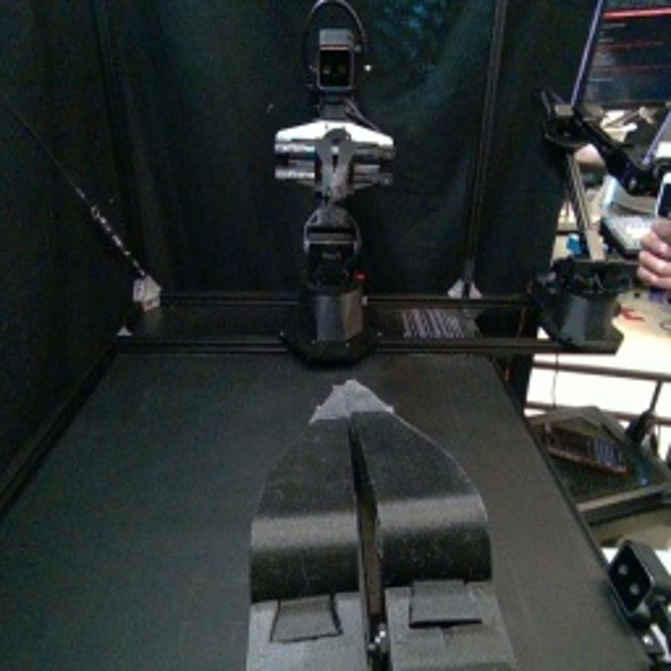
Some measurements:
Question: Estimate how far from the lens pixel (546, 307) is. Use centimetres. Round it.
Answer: 90 cm

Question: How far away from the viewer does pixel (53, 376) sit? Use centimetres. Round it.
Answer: 65 cm

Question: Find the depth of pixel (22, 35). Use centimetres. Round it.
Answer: 58 cm

